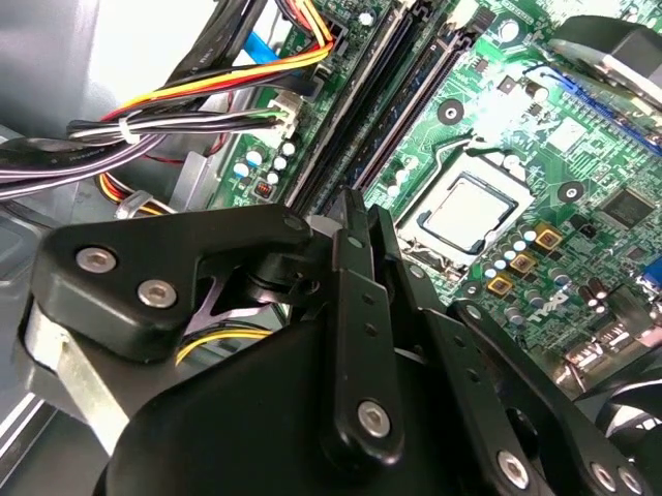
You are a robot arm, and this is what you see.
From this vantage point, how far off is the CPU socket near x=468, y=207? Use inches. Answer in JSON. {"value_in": 8.2}
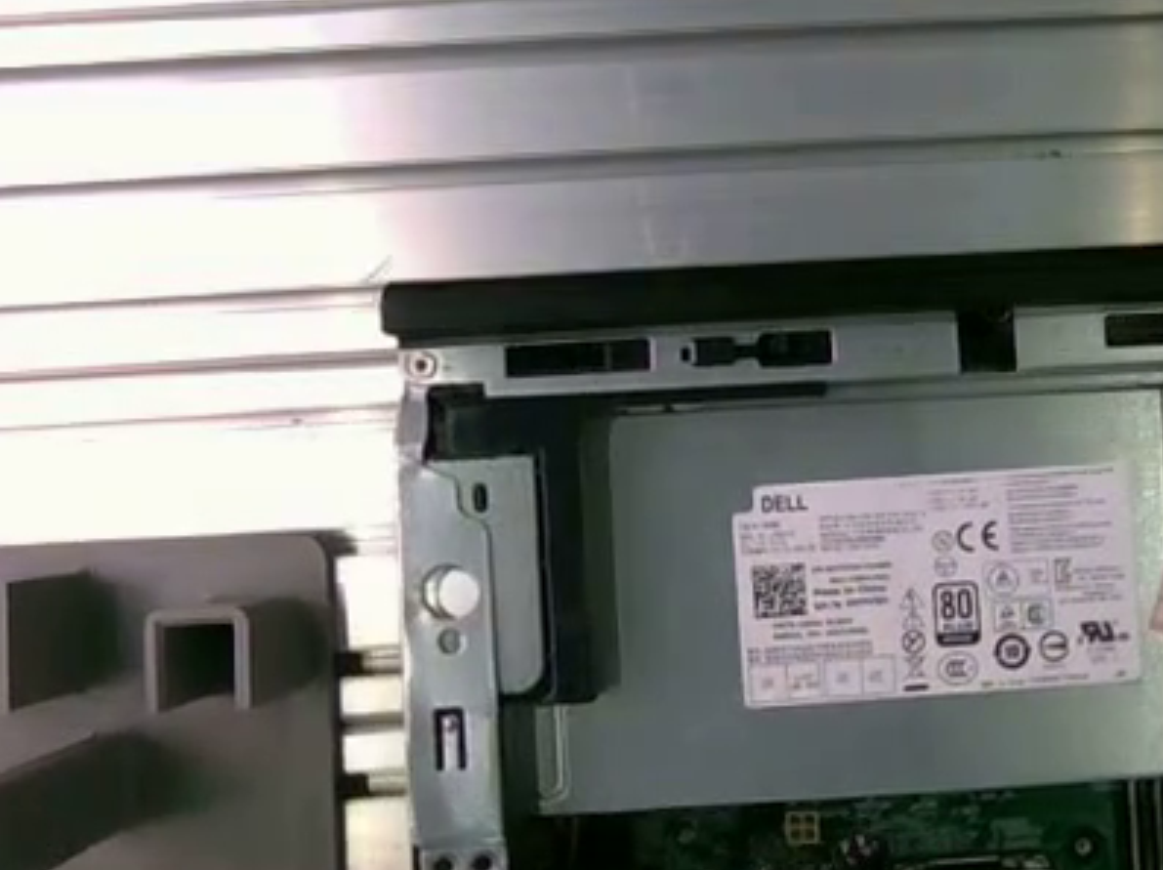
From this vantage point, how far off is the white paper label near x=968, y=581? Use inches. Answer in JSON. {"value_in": 8.9}
